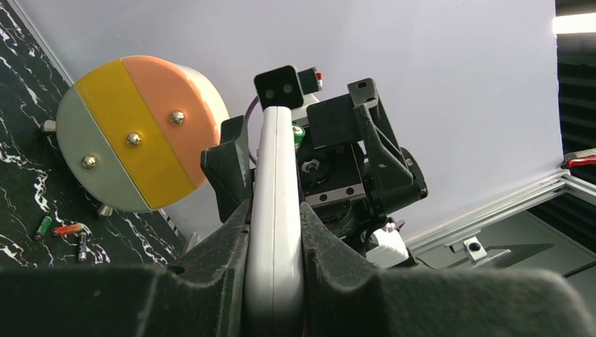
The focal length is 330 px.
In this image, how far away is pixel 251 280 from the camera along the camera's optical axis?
0.286ft

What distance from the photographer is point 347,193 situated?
252 millimetres

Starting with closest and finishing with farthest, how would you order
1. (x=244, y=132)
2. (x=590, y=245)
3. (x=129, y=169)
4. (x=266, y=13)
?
(x=244, y=132)
(x=129, y=169)
(x=266, y=13)
(x=590, y=245)

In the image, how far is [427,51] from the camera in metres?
0.721

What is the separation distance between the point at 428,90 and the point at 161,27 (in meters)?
0.592

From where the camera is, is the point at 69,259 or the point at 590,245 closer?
the point at 69,259

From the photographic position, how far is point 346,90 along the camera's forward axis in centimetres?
74.1

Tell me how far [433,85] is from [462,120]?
11.9 centimetres

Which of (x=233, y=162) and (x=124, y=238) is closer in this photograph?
(x=233, y=162)

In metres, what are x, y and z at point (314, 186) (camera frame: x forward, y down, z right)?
(0.267, 0.014, 0.013)

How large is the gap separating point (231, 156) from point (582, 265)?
12.544 feet

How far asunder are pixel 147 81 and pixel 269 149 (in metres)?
0.403

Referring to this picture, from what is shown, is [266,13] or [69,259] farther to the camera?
[266,13]

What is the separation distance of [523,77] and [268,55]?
1.894ft

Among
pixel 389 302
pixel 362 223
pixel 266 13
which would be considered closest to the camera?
pixel 389 302

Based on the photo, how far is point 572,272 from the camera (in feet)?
9.644

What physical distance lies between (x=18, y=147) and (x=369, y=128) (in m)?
0.497

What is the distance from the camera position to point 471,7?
0.692m

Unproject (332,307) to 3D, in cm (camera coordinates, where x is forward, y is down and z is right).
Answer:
(6.2, 2.6, 0.6)

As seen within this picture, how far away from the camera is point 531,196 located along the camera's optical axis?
2.904ft

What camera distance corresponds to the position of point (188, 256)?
3.40 inches

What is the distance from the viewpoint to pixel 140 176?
49.7 centimetres

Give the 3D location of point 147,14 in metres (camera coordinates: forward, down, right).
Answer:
(0.651, -0.312, -0.306)
